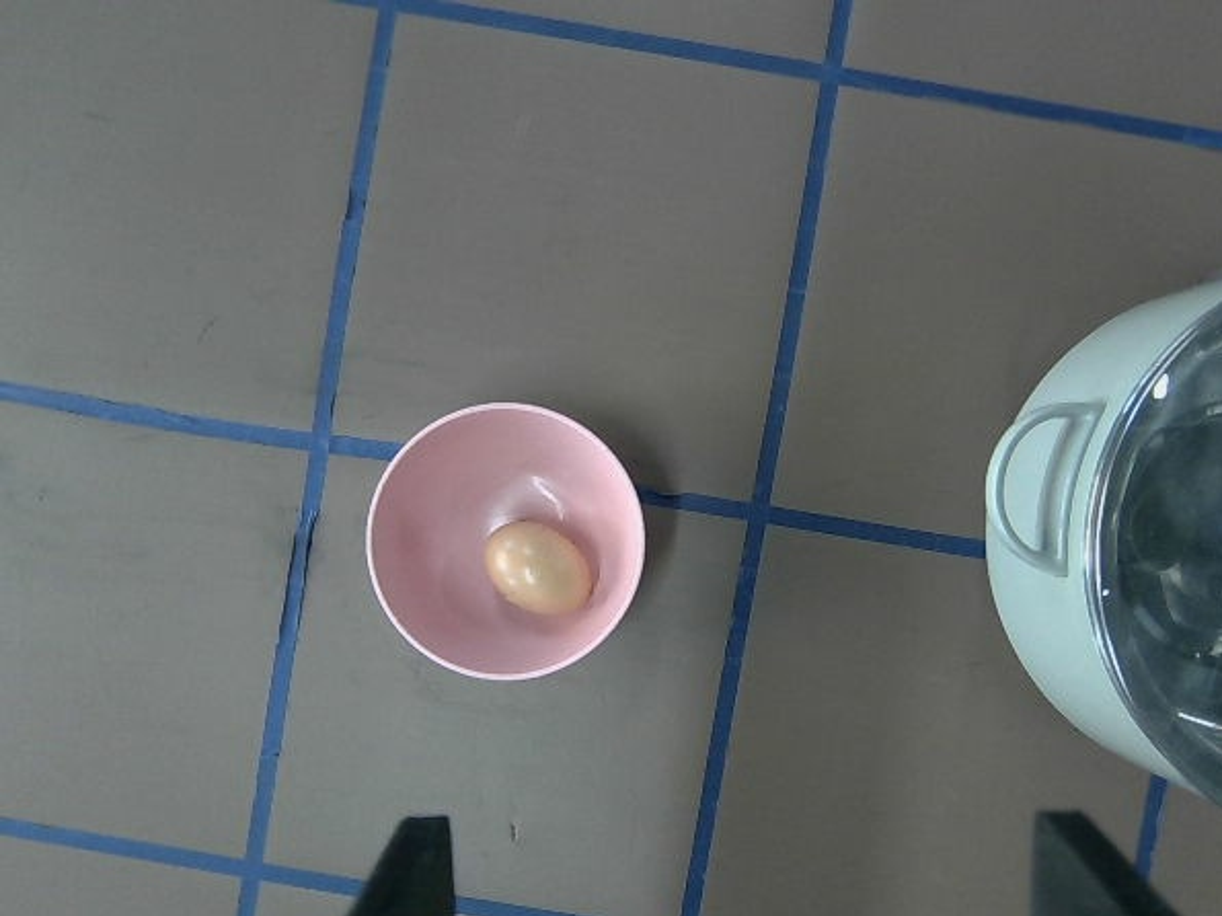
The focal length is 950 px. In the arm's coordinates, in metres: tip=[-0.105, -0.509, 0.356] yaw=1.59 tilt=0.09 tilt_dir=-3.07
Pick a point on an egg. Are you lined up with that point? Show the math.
Egg: pixel (543, 567)
Spot straight below the gripper: (690, 593)
Error right in the picture ≈ -0.075 m
Error up in the picture ≈ 0.018 m
Picture right, in the arm's axes = (cos(yaw), sin(yaw)) = (cos(1.59), sin(1.59)) = (-0.019, 1.000)
Picture up, in the arm's axes = (-sin(yaw), cos(yaw)) = (-1.000, -0.019)
Move = error right × picture right + error up × picture up = -0.075 × (-0.019, 1.000) + 0.018 × (-1.000, -0.019) = (-0.017, -0.075) m
New position = tip + move = (-0.105, -0.509) + (-0.017, -0.075) = (-0.122, -0.584) m
Length of the move = √((-0.017)² + (-0.075)²) = 0.077 m
Lined up (within 0.02 m)? 0.077 ≥ 0.02, so no
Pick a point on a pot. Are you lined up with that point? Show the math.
Pot: pixel (1046, 596)
Spot straight below the gripper: (690, 593)
Error right in the picture ≈ 0.156 m
Error up in the picture ≈ 0.009 m
Picture right, in the arm's axes = (cos(yaw), sin(yaw)) = (cos(1.59), sin(1.59)) = (-0.019, 1.000)
Picture up, in the arm's axes = (-sin(yaw), cos(yaw)) = (-1.000, -0.019)
Move = error right × picture right + error up × picture up = 0.156 × (-0.019, 1.000) + 0.009 × (-1.000, -0.019) = (-0.012, 0.156) m
New position = tip + move = (-0.105, -0.509) + (-0.012, 0.156) = (-0.117, -0.353) m
Length of the move = √((-0.012)² + 0.156²) = 0.156 m
Lined up (within 0.02 m)? 0.156 ≥ 0.02, so no
